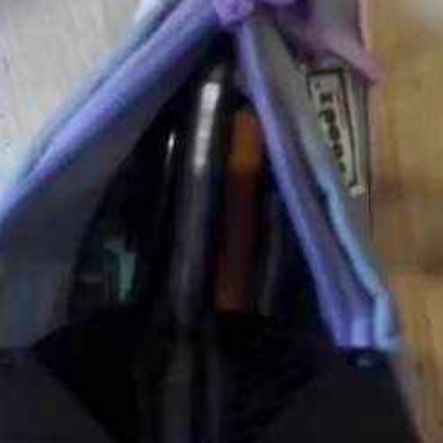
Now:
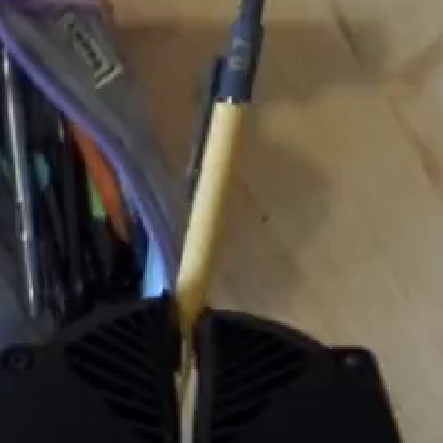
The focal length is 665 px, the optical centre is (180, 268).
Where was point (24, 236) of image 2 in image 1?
hidden
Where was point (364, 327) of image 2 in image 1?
out of view
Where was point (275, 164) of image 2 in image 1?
out of view
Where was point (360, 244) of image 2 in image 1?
out of view
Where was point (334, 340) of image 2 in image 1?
out of view
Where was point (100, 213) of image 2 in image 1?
hidden
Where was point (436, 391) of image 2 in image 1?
out of view
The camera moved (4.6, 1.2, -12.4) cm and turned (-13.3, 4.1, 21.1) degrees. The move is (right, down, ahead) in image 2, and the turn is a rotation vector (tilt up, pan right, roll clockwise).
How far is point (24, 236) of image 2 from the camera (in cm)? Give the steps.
In image 1: hidden, so can't triangulate
Estimated depth ≈ 34.5 cm
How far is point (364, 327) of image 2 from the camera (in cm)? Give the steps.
In image 1: out of view, so can't triangulate
Estimated depth ≈ 41.8 cm
